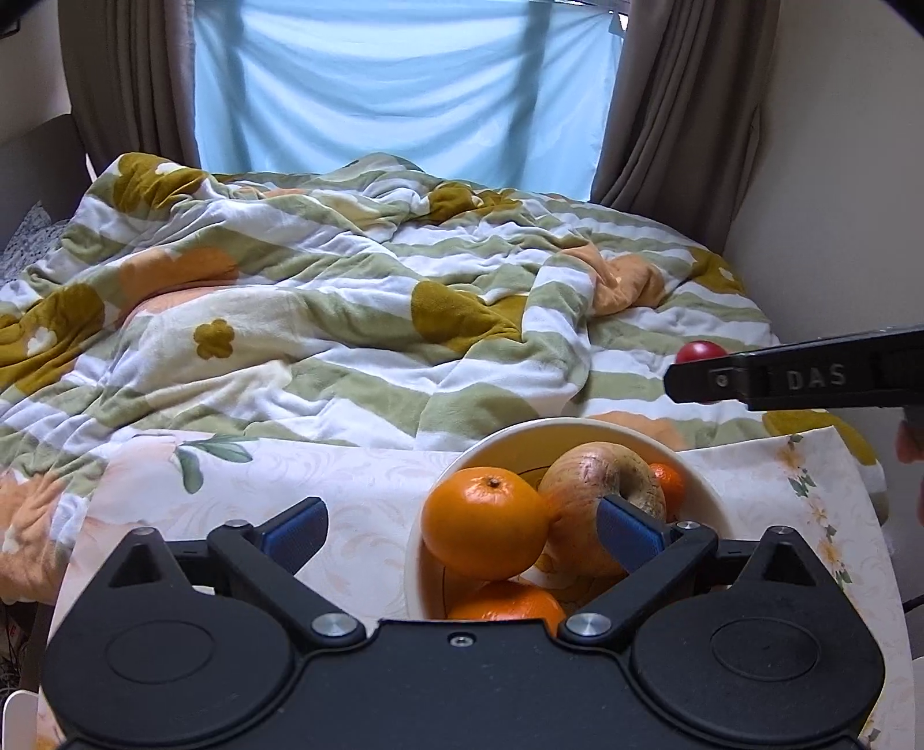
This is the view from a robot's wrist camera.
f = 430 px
Which is the closer of the two, the round orange seen at (483,522) or the white round bowl?
[a] the round orange [b] the white round bowl
a
Edge to edge, how wide is the round orange seen at (483,522)?
[a] 0.054 m [b] 0.095 m [c] 0.030 m
a
Roughly how far is the small orange seen at (498,600) from the white round bowl seen at (524,449) in the actual scene?
[a] 0.061 m [b] 0.102 m
b
